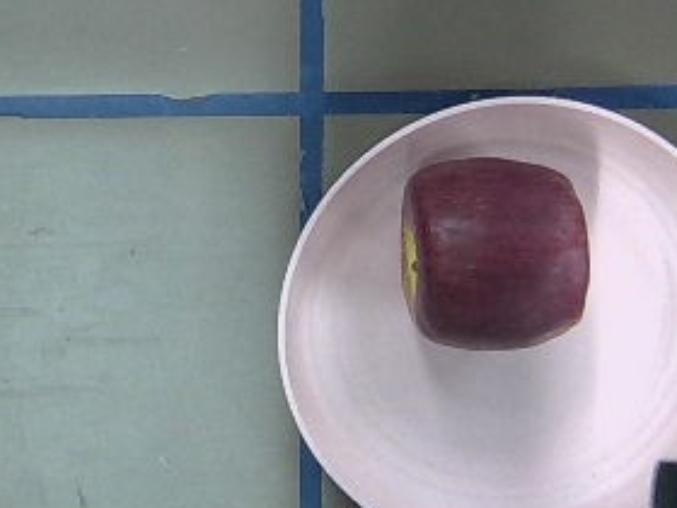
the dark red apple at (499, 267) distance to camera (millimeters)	412
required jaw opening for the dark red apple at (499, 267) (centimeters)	6.7
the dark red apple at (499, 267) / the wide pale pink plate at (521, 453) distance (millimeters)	132
